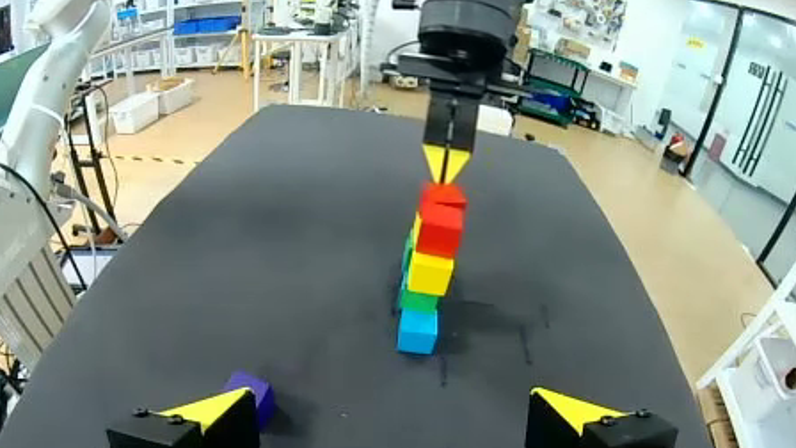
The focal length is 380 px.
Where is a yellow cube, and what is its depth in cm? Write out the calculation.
Pixel: (432, 274)
Edges: (409, 271), (451, 279)
Size in the image = √((451 - 409)² + (279 - 271)²) = 43 px
Physical size ≈ 3.3 cm
Depth = focal length × physical size / size in the image = 380 × 3.3 / 43 = 29.2 cm
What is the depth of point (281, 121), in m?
0.678
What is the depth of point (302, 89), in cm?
306.4
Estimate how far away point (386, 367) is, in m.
0.309
